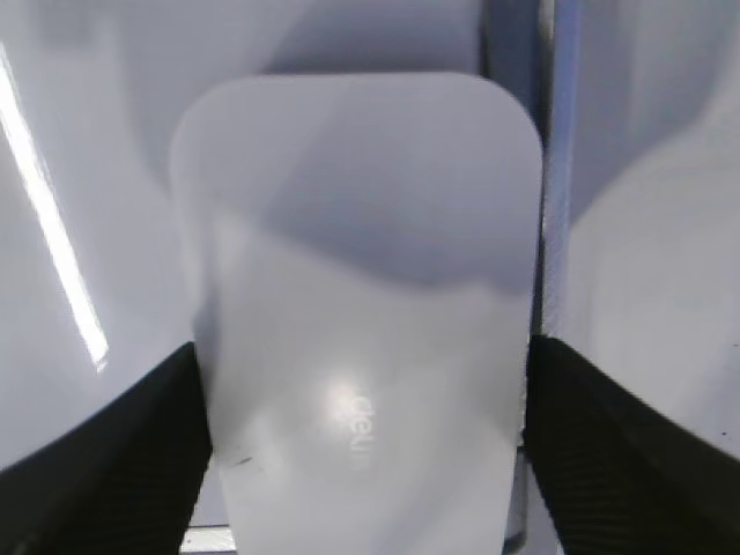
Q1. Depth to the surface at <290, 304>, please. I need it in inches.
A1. That's 4.0 in.

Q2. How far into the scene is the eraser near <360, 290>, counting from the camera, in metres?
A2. Close to 0.102 m.

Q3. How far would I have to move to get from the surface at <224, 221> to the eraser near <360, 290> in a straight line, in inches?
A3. roughly 1.0 in

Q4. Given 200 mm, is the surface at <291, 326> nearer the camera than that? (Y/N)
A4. Y

